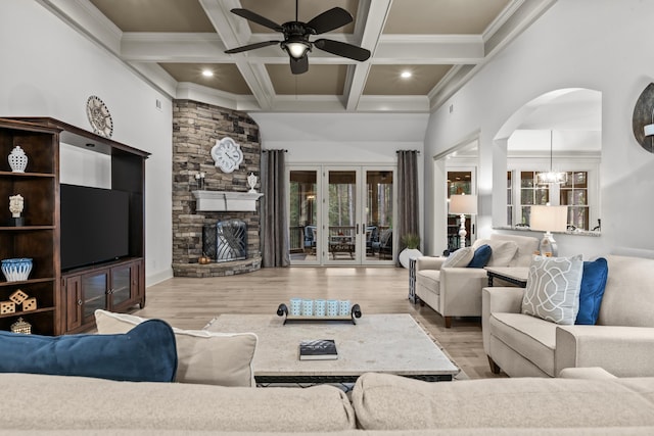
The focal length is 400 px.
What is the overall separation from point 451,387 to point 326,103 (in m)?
7.42

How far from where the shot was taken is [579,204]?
7898 mm

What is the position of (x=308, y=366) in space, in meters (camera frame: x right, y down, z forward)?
(-0.09, 0.73, 1.95)

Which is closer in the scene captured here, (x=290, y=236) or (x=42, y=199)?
(x=42, y=199)

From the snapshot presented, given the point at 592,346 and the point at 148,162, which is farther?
the point at 148,162

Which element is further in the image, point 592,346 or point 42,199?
point 42,199

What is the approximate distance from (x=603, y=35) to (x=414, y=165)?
18.3 feet

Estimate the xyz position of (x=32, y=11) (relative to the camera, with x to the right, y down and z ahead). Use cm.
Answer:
(-275, -192, 369)

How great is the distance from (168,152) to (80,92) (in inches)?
95.7

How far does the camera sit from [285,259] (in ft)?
28.1

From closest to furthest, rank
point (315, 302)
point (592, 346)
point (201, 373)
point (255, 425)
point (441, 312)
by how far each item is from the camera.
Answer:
point (255, 425) → point (201, 373) → point (592, 346) → point (315, 302) → point (441, 312)

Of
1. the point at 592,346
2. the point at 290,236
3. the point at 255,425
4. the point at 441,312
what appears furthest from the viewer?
the point at 290,236

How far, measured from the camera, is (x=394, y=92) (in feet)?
24.3

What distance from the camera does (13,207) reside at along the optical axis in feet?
10.3

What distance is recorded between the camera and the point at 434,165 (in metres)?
7.85

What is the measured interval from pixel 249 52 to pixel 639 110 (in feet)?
13.6

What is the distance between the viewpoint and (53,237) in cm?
331

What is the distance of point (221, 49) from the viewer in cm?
514

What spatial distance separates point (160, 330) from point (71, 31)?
4671 millimetres

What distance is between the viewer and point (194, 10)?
4359 millimetres

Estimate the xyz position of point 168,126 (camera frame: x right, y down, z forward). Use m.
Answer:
(-2.74, -1.59, 6.84)

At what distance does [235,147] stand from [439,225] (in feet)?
14.4

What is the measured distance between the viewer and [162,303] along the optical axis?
507 cm
